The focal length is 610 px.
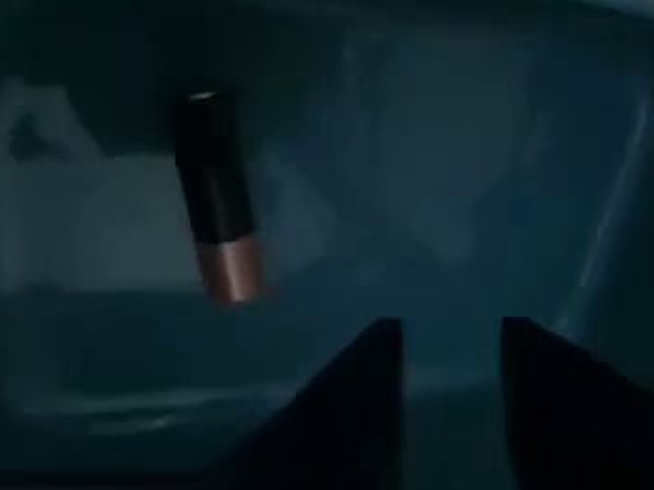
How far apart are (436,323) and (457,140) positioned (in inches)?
2.39

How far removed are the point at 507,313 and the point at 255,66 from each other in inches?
4.60

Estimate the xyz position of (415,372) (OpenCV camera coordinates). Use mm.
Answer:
(29, 42, 199)

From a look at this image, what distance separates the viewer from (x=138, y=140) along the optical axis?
0.458 ft

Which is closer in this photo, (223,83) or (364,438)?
(364,438)

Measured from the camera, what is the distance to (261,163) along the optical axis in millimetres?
150

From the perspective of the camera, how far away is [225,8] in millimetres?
131

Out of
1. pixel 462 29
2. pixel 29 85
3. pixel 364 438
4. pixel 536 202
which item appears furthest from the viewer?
pixel 536 202

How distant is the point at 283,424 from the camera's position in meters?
0.07

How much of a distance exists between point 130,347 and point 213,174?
0.181 ft

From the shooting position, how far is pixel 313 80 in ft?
0.47

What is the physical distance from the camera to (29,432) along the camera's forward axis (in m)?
0.16

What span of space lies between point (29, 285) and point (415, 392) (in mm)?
118

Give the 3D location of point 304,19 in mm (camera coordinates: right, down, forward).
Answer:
(-5, -50, 137)

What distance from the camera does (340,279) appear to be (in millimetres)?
173

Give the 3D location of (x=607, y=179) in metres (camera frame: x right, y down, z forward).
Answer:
(0.090, -0.021, 0.188)

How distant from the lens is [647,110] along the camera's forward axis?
17.9cm

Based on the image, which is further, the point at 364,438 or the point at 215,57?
the point at 215,57

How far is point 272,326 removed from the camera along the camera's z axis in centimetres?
17.4

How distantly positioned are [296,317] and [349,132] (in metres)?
0.06

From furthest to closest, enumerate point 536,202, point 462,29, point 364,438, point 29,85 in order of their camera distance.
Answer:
point 536,202
point 462,29
point 29,85
point 364,438

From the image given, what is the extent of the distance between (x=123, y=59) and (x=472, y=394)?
0.15 meters

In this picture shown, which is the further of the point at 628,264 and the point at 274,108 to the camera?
the point at 628,264
